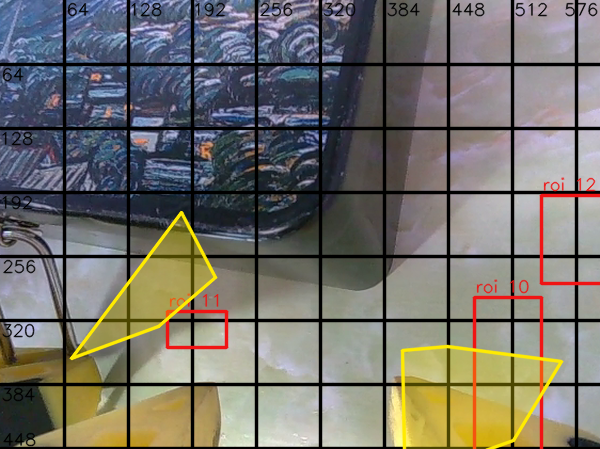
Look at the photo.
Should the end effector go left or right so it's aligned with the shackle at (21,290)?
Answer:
Left
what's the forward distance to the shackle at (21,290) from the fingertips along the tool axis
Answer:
110 mm
